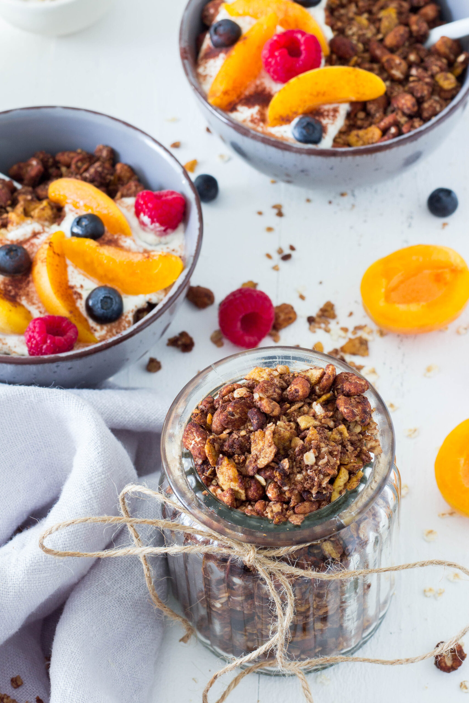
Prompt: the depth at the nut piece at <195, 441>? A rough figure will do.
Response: About 33 cm

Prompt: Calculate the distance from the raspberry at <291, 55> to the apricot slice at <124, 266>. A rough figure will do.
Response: About 12 cm

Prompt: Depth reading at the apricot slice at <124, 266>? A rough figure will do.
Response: About 43 cm

